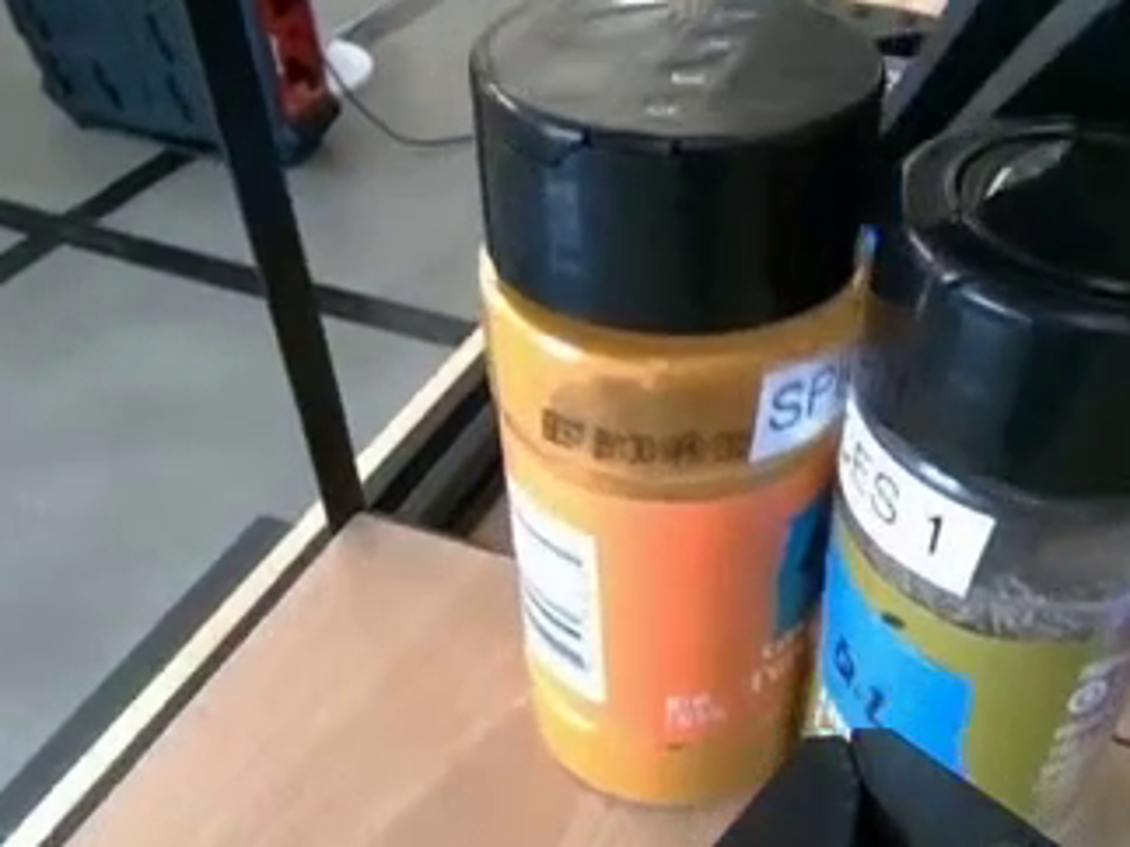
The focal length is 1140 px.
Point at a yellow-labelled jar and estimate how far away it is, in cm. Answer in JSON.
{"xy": [673, 96], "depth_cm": 11.5}
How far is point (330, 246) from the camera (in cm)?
180.7
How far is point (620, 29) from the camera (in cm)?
12.7
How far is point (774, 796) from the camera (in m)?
0.09
